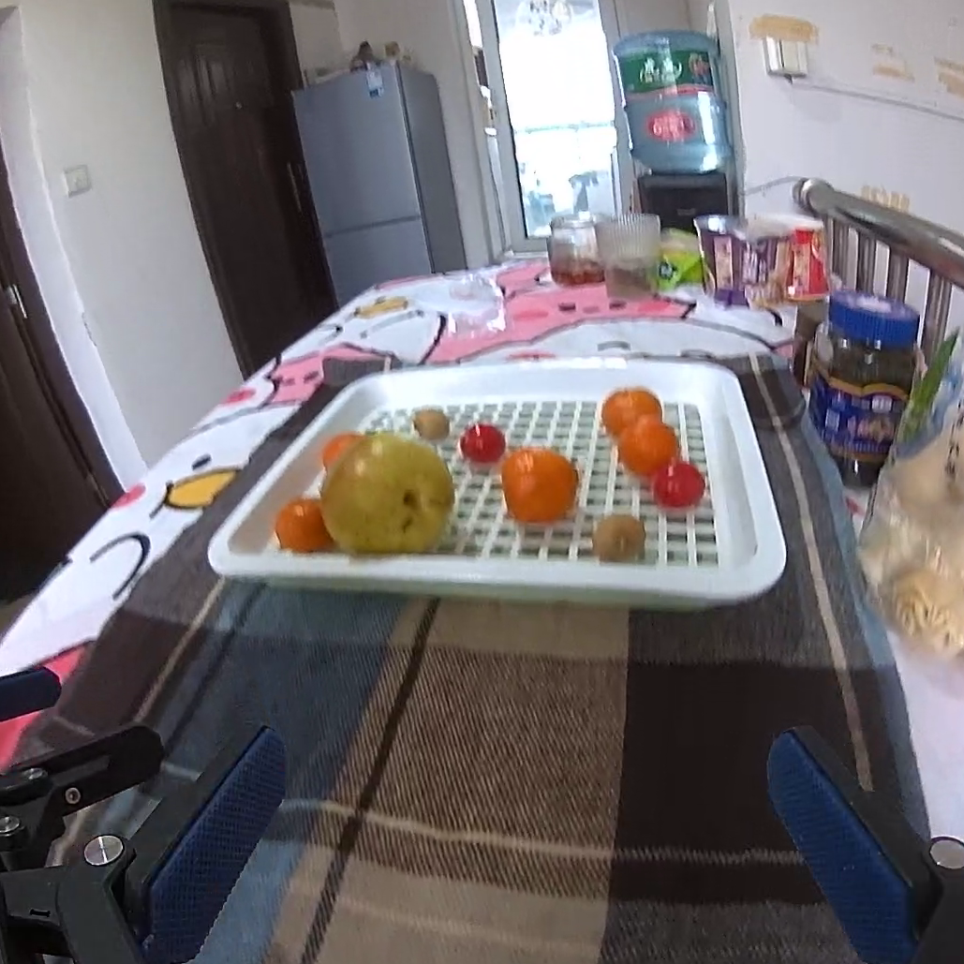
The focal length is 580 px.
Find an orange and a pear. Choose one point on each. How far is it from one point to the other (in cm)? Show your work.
Orange: pixel (539, 480), depth ≈ 30.4 cm
Pear: pixel (388, 496), depth ≈ 27.4 cm
Offset in the image plane ≈ 7.5 cm
Depth offset = 30.4 - 27.4 = 3.0 cm
Distance = sqrt(offset in the image plane^2 + depth offset^2) = sqrt(7.5^2 + 3.0^2) = 8.1 cm
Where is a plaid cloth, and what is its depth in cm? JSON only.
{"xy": [524, 911], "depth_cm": 17.7}
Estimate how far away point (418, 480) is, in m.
0.286
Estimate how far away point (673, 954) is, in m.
0.156
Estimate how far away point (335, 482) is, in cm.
28.2
